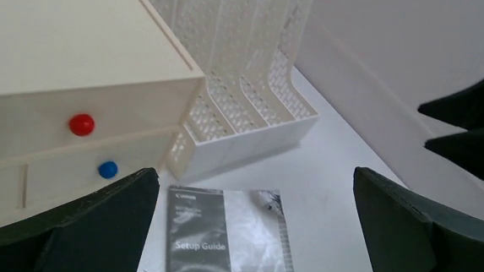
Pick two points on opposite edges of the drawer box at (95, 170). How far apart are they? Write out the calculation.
Physical size ≈ 14.0 cm
Edges: (26, 185), (162, 156)
Size in pixels = sqrt((162 - 26)^2 + (185 - 156)^2) = 139 px
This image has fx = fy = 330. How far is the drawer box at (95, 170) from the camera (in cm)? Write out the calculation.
Depth = focal length * physical size / size in pixels = 330 * 14.0 / 139 = 33.2 cm
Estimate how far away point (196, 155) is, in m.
0.50
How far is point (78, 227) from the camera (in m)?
0.09
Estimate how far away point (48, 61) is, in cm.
24.7
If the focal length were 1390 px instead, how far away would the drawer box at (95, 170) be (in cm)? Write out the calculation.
Depth = focal length * physical size / size in pixels = 1390 * 14.0 / 139 = 140.0 cm
